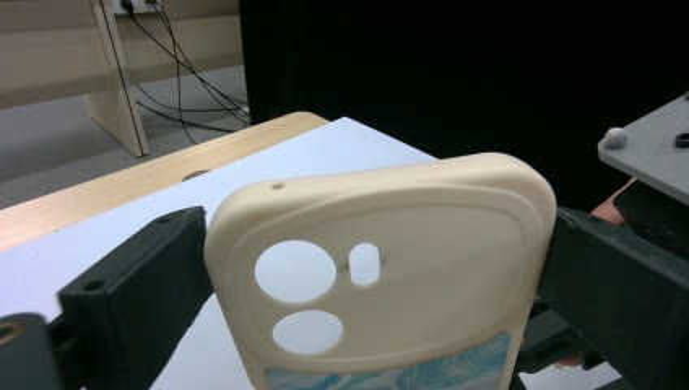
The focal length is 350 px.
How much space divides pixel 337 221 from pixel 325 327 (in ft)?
0.698

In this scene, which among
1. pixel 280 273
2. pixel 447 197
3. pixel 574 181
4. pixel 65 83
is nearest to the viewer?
pixel 447 197

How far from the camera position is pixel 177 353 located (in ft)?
0.787

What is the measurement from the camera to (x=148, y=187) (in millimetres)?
415

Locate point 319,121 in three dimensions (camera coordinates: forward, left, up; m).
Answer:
(0.599, 0.041, 0.127)

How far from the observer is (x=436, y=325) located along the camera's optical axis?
91mm

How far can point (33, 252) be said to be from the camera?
11.66 inches

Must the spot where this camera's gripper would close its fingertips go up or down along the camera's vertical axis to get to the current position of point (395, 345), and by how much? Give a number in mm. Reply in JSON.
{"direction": "down", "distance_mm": 32}

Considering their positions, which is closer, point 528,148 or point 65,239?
point 65,239

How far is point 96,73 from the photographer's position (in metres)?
1.364

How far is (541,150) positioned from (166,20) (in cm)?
140.7

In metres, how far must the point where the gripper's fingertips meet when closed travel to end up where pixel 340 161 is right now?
0.351

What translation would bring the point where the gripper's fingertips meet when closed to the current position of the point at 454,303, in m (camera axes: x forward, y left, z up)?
(-0.025, -0.018, -0.020)

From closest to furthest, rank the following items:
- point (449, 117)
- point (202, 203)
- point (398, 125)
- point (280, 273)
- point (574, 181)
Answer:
point (280, 273)
point (202, 203)
point (574, 181)
point (449, 117)
point (398, 125)

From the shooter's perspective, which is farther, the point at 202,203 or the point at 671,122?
the point at 202,203

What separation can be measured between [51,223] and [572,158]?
0.945m

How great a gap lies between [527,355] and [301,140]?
16.01 inches

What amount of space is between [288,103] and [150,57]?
0.616m

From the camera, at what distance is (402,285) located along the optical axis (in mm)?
85

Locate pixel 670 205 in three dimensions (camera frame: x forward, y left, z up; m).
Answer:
(0.111, -0.104, -0.003)

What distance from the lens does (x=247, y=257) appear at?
0.257 feet

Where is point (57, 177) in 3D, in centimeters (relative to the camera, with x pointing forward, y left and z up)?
(144.1, 117.9, 7.3)

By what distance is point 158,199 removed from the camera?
36.9 centimetres

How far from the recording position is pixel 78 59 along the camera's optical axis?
1.298m

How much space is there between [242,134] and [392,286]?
19.63 inches

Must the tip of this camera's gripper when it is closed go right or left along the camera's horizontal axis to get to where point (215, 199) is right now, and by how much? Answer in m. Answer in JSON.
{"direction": "left", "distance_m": 0.147}
